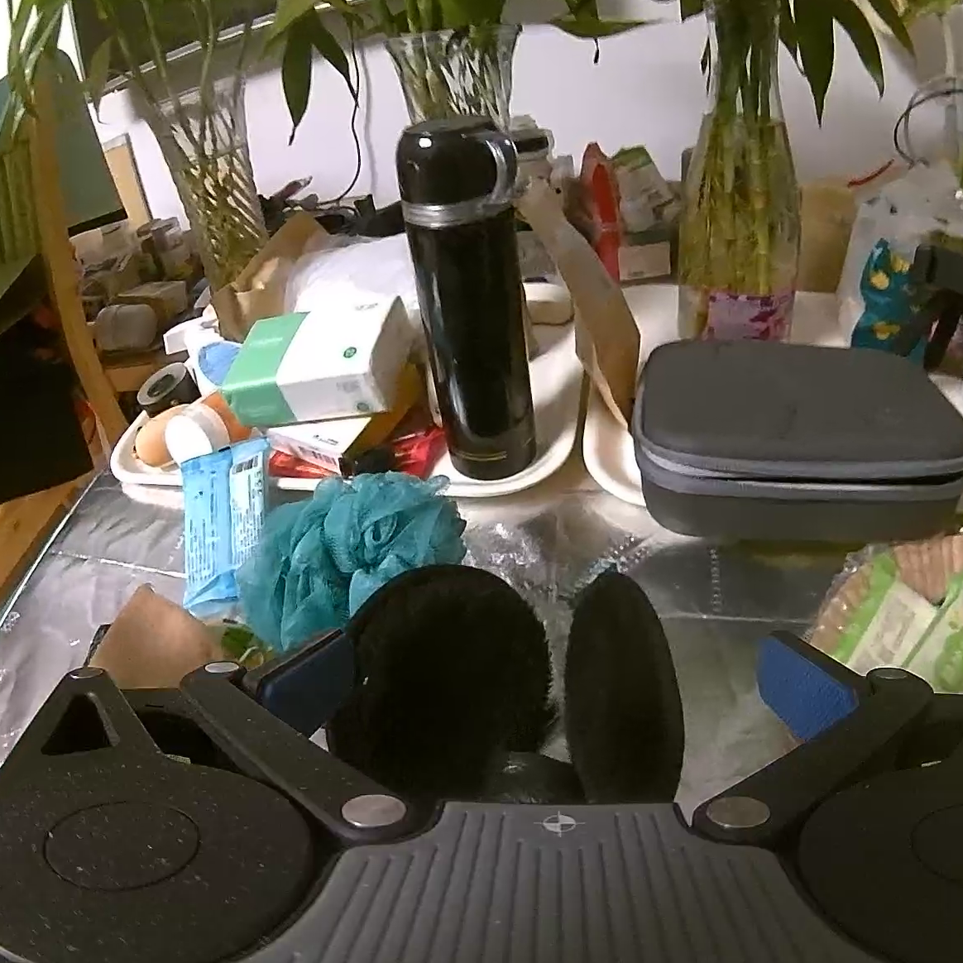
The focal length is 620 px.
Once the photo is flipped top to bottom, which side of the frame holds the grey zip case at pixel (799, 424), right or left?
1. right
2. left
1.
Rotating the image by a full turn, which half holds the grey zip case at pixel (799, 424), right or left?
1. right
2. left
1.
